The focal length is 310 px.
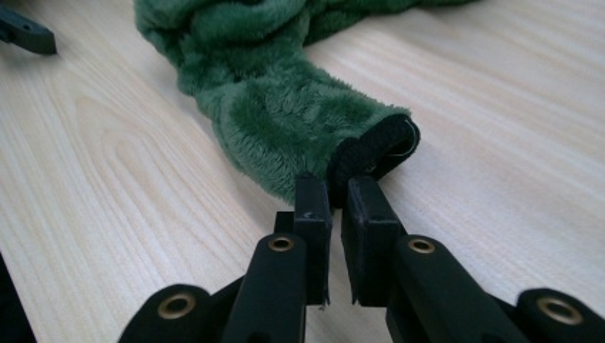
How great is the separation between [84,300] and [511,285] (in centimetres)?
16.9

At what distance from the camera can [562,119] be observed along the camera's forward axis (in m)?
0.14

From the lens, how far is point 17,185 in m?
0.17

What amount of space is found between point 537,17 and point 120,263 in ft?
0.79

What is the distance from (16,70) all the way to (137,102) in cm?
11.0

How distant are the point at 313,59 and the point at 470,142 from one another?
0.09 meters

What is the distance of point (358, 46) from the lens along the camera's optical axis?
17.2 centimetres

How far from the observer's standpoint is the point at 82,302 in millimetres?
131

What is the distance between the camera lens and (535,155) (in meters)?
0.13

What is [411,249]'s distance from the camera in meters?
0.07

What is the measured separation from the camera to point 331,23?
176 mm

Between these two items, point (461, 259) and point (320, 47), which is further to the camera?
point (320, 47)

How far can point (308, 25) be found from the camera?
170mm

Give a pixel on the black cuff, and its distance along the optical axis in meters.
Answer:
(378, 146), 0.095 meters

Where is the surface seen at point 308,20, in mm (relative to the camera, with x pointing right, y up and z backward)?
(4, 81, -167)

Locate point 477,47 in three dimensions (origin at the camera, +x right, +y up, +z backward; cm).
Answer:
(9.1, 6.4, -16.0)

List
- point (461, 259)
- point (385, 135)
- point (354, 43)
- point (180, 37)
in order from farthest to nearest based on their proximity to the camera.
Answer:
1. point (354, 43)
2. point (180, 37)
3. point (461, 259)
4. point (385, 135)

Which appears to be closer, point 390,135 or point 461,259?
point 390,135
